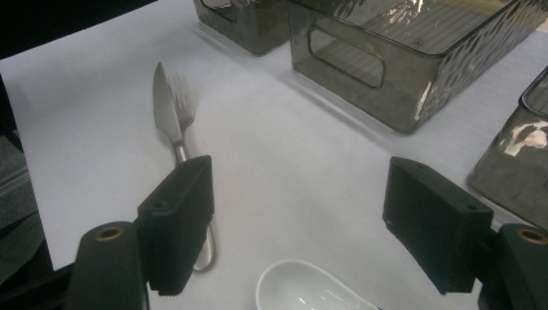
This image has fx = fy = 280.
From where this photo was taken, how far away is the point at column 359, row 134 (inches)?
Estimated at 9.6 inches.
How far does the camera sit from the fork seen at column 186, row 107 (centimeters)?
Around 29.2 centimeters.
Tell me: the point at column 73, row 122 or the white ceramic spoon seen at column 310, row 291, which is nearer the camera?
The white ceramic spoon seen at column 310, row 291 is closer to the camera.
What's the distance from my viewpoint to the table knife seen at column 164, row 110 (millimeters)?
Looks like 269 millimeters.
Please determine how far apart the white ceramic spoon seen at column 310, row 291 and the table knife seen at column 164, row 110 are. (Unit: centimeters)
That's roughly 20.4 centimeters.
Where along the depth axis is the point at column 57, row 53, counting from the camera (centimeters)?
Its depth is about 40.4 centimeters.
